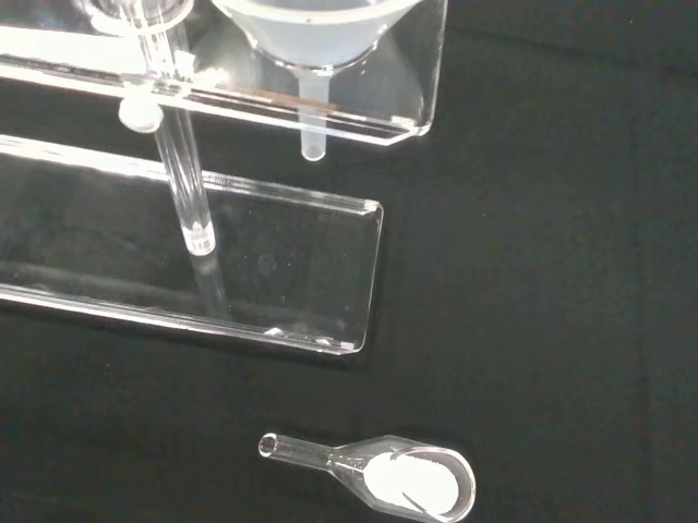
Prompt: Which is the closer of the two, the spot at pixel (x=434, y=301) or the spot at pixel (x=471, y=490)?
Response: The spot at pixel (x=471, y=490), by the look of it.

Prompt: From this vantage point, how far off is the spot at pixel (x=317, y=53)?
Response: Estimated at 191 millimeters.

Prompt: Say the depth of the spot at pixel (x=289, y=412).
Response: The depth is 344 millimeters.

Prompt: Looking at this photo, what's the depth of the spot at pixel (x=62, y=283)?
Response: 362 millimeters.

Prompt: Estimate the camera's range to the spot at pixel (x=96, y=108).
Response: The camera is 414 millimeters from the spot at pixel (x=96, y=108).

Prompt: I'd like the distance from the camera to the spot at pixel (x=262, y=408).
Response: 343 millimeters, roughly.

